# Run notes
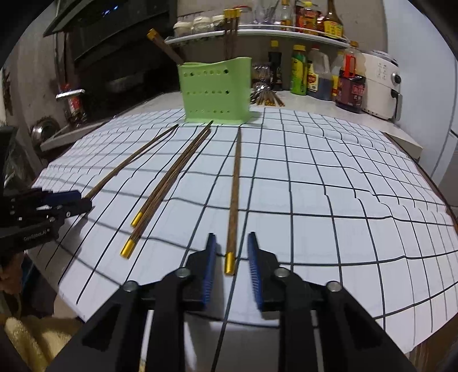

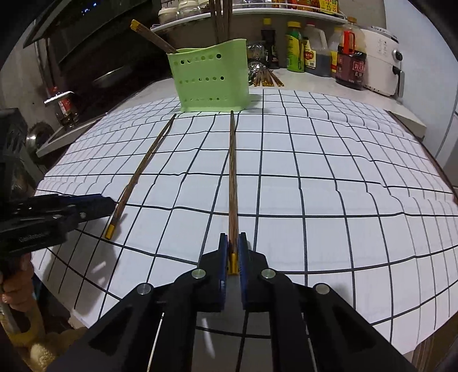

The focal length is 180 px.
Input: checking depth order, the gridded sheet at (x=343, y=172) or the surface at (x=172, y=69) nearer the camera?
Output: The gridded sheet at (x=343, y=172).
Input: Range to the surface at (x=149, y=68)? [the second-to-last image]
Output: Roughly 27.7 inches.
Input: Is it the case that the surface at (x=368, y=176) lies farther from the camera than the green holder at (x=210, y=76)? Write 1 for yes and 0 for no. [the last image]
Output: 0
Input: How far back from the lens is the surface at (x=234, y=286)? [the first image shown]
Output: Roughly 4.2 inches.
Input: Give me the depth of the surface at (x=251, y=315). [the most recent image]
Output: Roughly 3.8 inches.
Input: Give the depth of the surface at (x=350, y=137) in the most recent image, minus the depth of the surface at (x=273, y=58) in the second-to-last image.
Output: -14.8 inches.
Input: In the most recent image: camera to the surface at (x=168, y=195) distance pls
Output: Roughly 6.8 inches.
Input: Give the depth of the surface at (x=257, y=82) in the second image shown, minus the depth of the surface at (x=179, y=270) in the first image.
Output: 13.8 inches.
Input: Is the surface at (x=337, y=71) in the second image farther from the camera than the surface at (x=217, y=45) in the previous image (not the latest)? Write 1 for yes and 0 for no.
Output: 0
